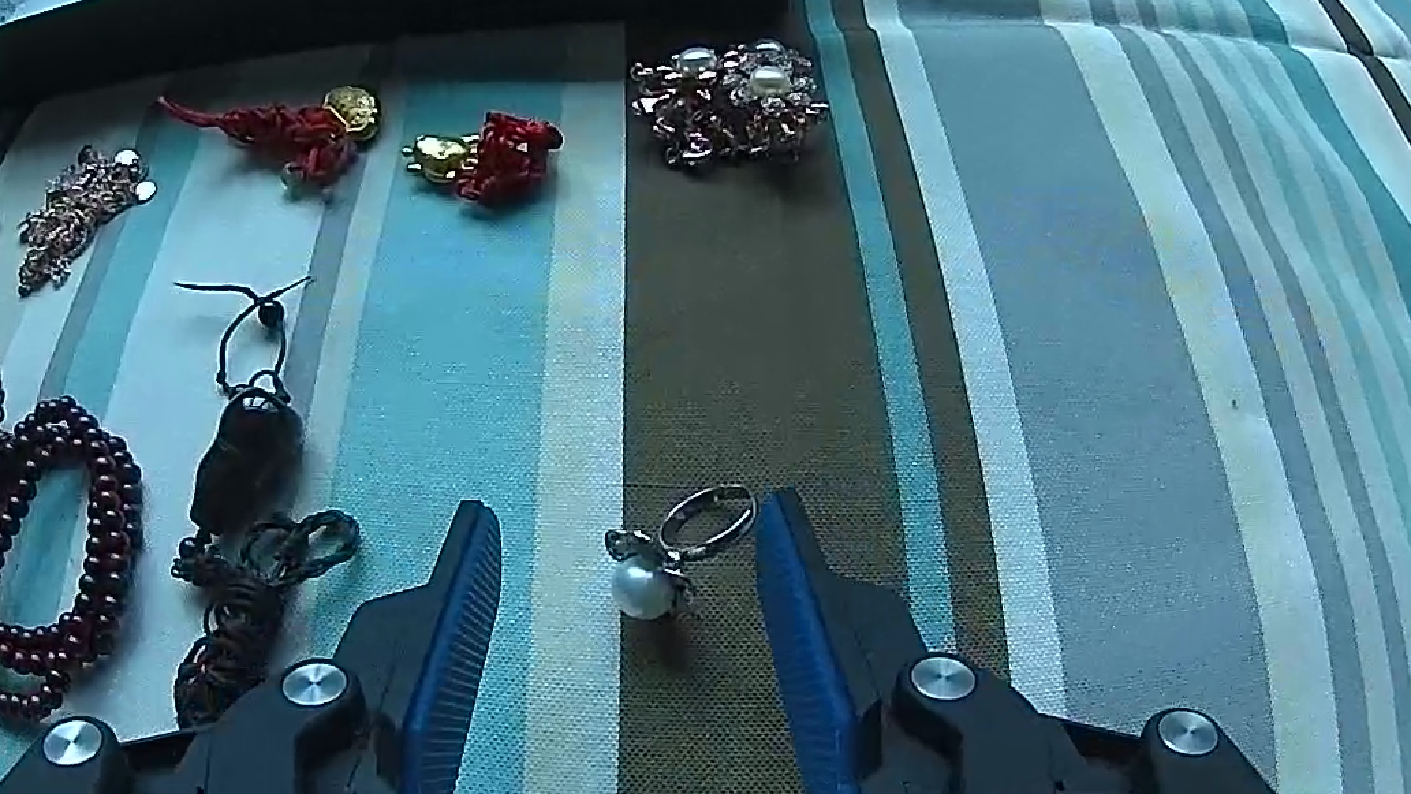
Operator: Which way, up or down in the image, would the striped teal cloth at [1206, 309] have to slide to end up at the sparkly brooch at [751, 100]?
Robot: Up.
Operator: The sparkly brooch doesn't move. Which way, right or left, does the striped teal cloth at [1206, 309] need to travel in the image to reach it?
Robot: Left.
